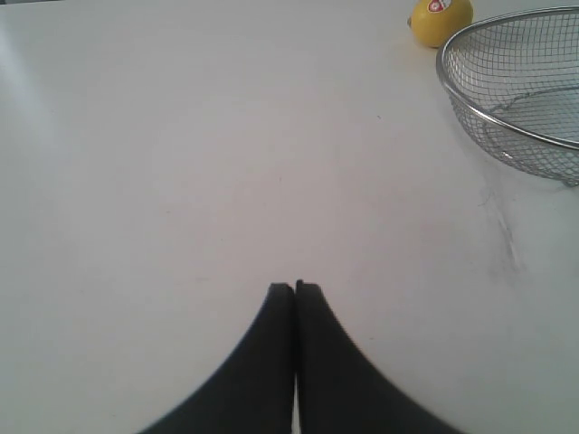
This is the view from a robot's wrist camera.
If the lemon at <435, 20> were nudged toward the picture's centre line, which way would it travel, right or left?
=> Left.
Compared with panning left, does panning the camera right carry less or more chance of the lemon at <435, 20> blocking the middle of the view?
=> More.
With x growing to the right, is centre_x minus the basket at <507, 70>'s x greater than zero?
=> No.
